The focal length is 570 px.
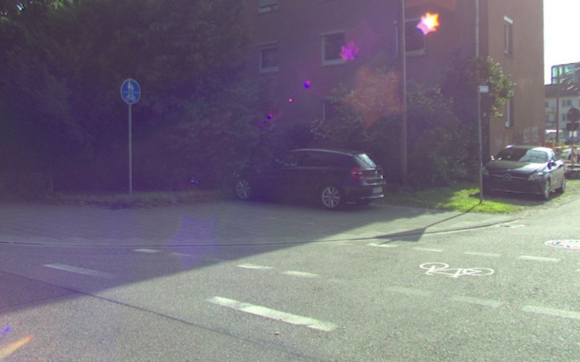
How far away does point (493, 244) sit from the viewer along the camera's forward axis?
9417mm

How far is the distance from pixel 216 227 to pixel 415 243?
369 cm

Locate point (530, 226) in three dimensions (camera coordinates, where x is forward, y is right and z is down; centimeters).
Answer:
(1205, 468, 84)

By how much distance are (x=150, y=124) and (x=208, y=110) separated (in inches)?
68.7

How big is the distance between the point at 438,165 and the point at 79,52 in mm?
11152

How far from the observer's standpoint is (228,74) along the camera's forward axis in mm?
18047

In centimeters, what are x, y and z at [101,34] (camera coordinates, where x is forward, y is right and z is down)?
(1809, -621, -469)

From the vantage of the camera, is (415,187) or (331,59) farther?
(331,59)

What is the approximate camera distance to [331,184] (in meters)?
13.8

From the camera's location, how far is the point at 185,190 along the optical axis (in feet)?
54.7

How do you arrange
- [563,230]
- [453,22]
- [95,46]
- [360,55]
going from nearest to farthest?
[563,230] < [95,46] < [453,22] < [360,55]

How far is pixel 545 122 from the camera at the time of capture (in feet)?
94.6

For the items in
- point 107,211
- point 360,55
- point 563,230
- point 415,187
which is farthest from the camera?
point 360,55

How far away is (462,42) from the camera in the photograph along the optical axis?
21564 millimetres

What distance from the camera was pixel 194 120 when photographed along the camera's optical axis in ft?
52.6

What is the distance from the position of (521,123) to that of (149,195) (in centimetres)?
1693

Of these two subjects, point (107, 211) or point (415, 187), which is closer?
point (107, 211)

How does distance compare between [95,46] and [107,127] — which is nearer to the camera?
[107,127]

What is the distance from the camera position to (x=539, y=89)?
27.9m

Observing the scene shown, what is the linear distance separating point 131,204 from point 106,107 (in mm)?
3602

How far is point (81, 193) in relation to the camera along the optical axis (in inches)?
651

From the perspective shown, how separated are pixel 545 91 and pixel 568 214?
16677mm

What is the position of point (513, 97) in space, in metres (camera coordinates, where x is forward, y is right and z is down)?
(19.50, 7.18, -2.65)
